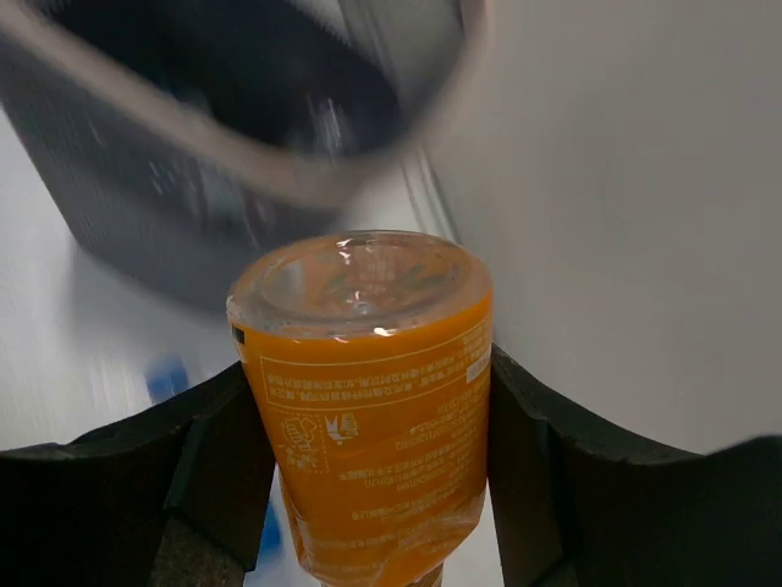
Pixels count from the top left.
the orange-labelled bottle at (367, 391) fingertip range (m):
0.06
